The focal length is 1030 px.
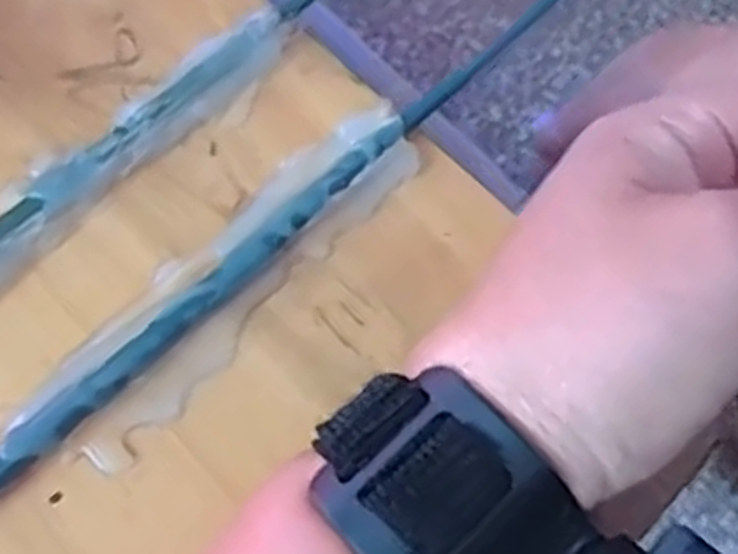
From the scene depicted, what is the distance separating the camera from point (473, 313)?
0.201 meters

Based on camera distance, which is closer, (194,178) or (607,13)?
(194,178)

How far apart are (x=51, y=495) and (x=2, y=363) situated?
36 mm

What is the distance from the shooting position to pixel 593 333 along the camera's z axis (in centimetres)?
18.2

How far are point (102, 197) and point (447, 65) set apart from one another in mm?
865

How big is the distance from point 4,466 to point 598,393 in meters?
0.142

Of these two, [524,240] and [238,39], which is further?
[238,39]

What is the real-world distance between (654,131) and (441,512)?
91 millimetres

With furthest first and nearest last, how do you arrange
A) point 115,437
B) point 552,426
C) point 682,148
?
1. point 115,437
2. point 682,148
3. point 552,426

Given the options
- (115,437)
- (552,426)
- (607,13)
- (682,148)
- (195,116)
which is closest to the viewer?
(552,426)

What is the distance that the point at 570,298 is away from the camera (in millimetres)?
187

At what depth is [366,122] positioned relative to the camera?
278 mm

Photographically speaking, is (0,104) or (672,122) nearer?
(672,122)

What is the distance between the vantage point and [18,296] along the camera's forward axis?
267mm

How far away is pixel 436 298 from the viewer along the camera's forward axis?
0.267 metres

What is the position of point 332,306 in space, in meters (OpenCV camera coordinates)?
(-0.009, 0.008, 0.264)

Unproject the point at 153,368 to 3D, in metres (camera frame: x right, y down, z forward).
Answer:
(-0.053, 0.023, 0.259)

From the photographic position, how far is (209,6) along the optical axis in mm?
295

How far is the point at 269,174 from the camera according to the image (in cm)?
27.9

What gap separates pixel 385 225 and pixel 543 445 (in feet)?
0.331

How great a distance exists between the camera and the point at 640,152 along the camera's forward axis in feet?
0.685

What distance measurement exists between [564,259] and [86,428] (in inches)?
5.05

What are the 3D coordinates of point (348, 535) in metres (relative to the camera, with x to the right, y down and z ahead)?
(-0.003, 0.045, 0.182)
